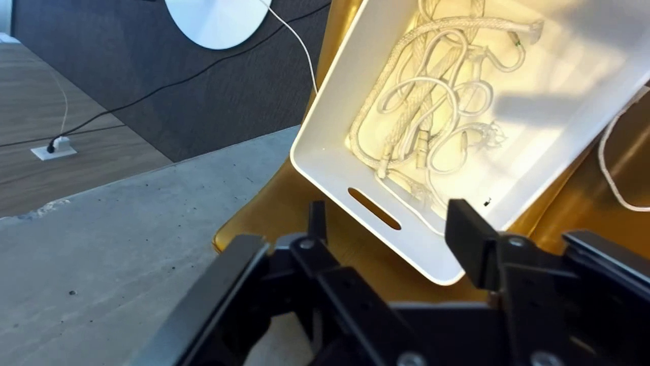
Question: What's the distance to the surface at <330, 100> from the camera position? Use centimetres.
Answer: about 53.9 centimetres

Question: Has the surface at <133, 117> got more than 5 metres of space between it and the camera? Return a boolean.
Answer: false

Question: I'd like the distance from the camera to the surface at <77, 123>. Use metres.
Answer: about 1.792 metres

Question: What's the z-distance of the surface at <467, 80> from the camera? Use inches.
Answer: about 21.6 inches

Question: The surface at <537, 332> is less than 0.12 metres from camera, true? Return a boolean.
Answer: true

